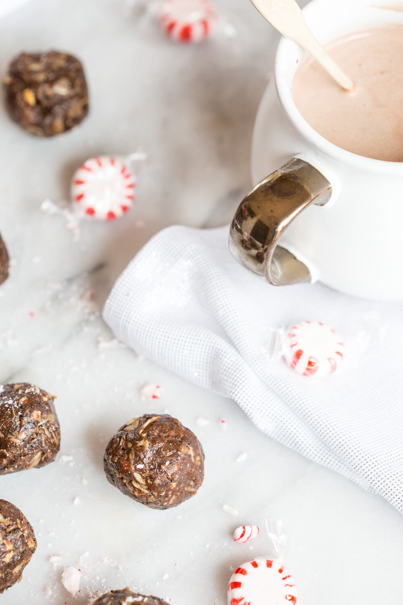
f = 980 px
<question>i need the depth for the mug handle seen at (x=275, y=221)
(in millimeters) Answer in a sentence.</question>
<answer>From where the picture was taken, the mug handle seen at (x=275, y=221) is about 292 mm away.</answer>
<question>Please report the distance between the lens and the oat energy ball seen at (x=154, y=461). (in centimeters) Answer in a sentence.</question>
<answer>The range from the camera to the oat energy ball seen at (x=154, y=461) is 32.5 cm.</answer>
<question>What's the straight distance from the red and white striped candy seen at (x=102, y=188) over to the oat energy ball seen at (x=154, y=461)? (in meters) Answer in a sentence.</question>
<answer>The direct distance between the red and white striped candy seen at (x=102, y=188) and the oat energy ball seen at (x=154, y=461) works out to 0.122 m.</answer>
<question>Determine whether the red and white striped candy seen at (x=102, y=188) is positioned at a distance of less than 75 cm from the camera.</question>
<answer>yes</answer>
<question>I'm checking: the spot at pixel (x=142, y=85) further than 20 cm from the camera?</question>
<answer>yes</answer>
